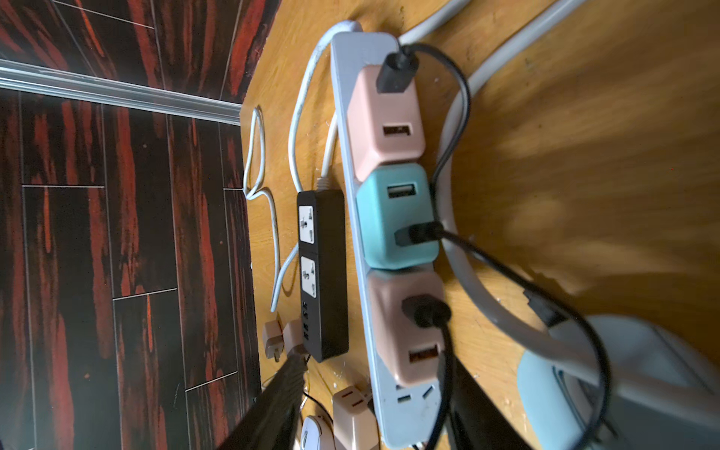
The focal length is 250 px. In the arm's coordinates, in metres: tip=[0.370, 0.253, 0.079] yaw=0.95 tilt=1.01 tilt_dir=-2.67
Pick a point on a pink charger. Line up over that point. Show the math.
Pink charger: pixel (405, 343)
Spot straight below the gripper: (390, 362)
Error right in the picture ≈ 0.006 m
Error up in the picture ≈ 0.009 m
Picture right, in the arm's axes = (cos(yaw), sin(yaw)) = (cos(0.95), sin(0.95)) = (0.582, 0.813)
Picture up, in the arm's axes = (-sin(yaw), cos(yaw)) = (-0.813, 0.582)
Move = error right · picture right + error up · picture up = 0.006 · (0.582, 0.813) + 0.009 · (-0.813, 0.582) = (-0.004, 0.010) m
New position = tip + move = (0.370, 0.253) + (-0.004, 0.010) = (0.366, 0.263) m
Distance to move = √((-0.004)² + 0.010²) = 0.011 m
Lined up before the move (within 0.02 m)? 0.011 < 0.02, so yes
